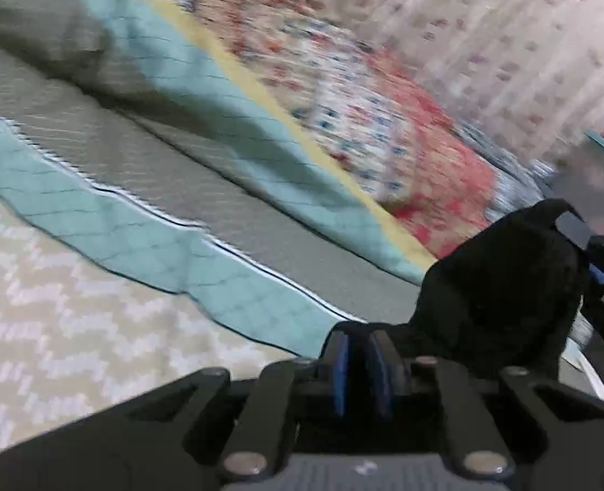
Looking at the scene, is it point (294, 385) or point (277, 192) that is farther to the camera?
point (277, 192)

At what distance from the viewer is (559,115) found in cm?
117.6

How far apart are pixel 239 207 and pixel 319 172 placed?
10.4 cm

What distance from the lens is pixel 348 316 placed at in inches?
15.87

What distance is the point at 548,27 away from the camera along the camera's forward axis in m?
0.976

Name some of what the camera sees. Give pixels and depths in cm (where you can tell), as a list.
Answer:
- pants (497, 287)
- cream zigzag cover (28, 298): 20.9 cm

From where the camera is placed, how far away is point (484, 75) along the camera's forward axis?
1101mm

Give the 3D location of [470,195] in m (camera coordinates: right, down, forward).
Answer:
(0.270, -0.081, 0.615)

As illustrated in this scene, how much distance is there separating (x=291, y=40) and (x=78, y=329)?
51.2cm

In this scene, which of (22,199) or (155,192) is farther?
(155,192)

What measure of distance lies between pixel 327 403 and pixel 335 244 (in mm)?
395

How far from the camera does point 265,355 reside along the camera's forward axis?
30.4 cm

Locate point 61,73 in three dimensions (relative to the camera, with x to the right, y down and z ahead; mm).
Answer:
(-278, -187, 370)

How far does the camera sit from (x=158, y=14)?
0.407 metres

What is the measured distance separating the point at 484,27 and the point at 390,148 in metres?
0.803

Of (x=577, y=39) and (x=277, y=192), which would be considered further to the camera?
(x=577, y=39)

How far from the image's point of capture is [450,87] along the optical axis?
1.128 meters

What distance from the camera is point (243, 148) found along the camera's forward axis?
443mm
